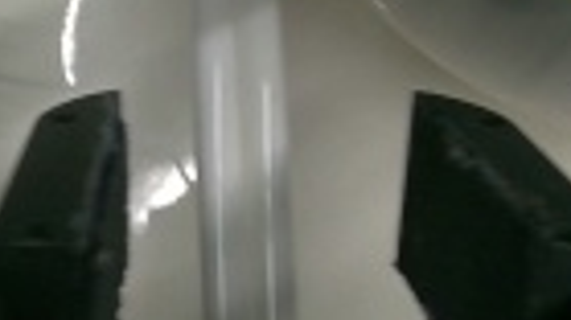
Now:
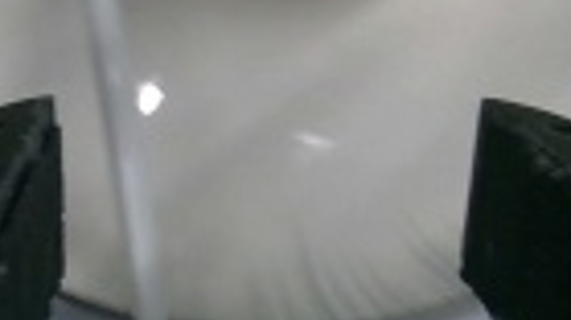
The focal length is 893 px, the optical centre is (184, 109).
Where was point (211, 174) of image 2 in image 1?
out of view
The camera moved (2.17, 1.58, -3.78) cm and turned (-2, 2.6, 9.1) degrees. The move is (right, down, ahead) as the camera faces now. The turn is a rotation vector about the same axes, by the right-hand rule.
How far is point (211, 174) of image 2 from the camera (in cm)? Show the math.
Same point in image 1: out of view, so can't triangulate
Depth ≈ 17.2 cm
